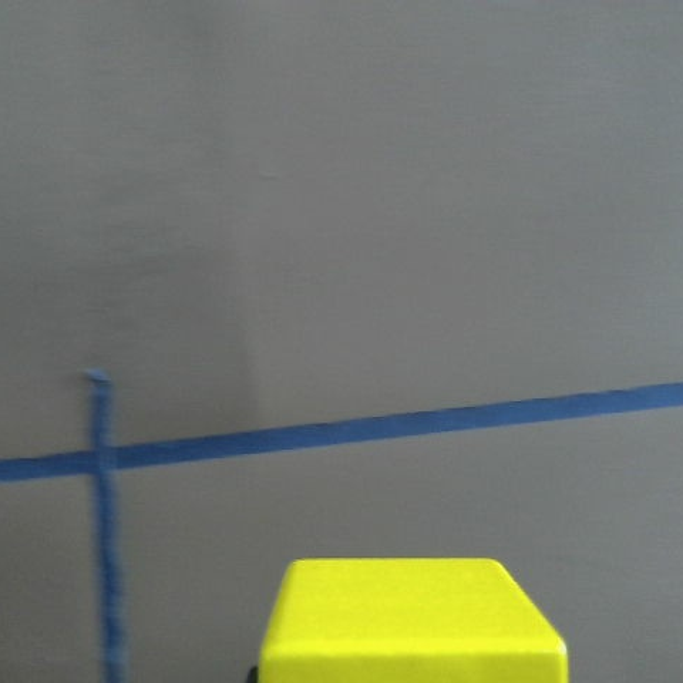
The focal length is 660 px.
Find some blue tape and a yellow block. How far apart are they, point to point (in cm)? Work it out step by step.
Blue tape: at (101, 397), depth ≈ 26.6 cm
Yellow block: at (352, 619), depth ≈ 11.2 cm
Offset across the image ≈ 10.3 cm
Depth offset = 26.6 − 11.2 = 15.4 cm
Total distance = √(offset across the image² + depth offset²) = √(10.3² + 15.4²) = 18.5 cm
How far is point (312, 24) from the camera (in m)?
0.27
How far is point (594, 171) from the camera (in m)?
0.27
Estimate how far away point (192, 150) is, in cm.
26.8
